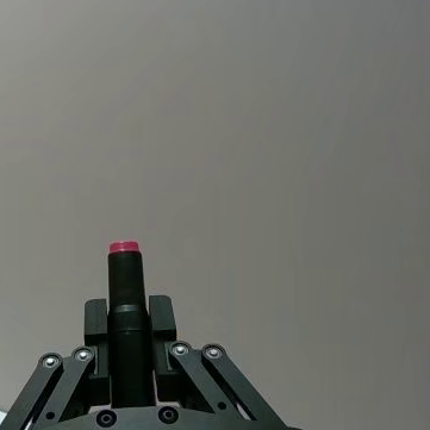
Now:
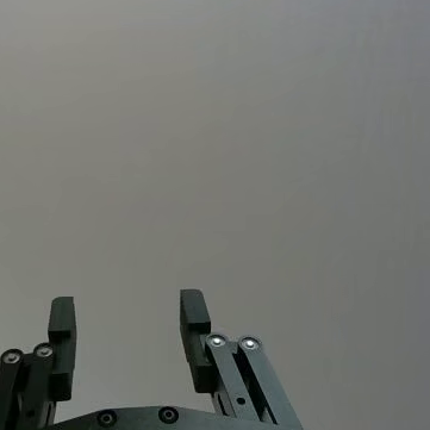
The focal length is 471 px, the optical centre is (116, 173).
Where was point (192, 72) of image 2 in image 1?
[45, 65]
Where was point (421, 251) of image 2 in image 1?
[239, 179]
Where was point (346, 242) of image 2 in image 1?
[187, 183]
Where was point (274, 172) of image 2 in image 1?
[125, 138]
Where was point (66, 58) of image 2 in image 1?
out of view
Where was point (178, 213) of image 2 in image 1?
[62, 188]
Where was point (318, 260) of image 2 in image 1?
[171, 202]
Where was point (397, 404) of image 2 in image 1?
[246, 298]
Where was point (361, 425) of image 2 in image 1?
[227, 321]
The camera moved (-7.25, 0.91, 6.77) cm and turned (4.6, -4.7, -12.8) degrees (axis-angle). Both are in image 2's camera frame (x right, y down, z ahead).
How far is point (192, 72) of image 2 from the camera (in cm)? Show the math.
Same point in image 1: (45, 65)
Lens distortion: small
With the camera's turn undone = (45, 65) rotated by (-4.6, 4.7, 12.8) degrees = (106, 96)
Parallax in x = 106 - 192 = -86 px
Pixels from centre = 106 - 116 = -10 px
Depth = (focal length · move right - pixels from centre · move ahead) / parallax = (471 · (-7.25) - (-10) · 6.77) / (-86) = (-3414.75 - (-67.7)) / (-86) = -3347.05 / (-86) = 38.9 cm
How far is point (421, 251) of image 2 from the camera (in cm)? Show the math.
Same point in image 1: (239, 179)
Lens distortion: small
With the camera's turn undone = (239, 179) rotated by (-4.6, 4.7, 12.8) degrees = (273, 250)
Parallax in x = 273 - 421 = -148 px
Pixels from centre = 273 - 116 = 157 px
Depth = (focal length · move right - pixels from centre · move ahead) / parallax = (471 · (-7.25) - 157 · 6.77) / (-148) = (-3414.75 - 1062.89) / (-148) = -4477.64 / (-148) = 30.3 cm
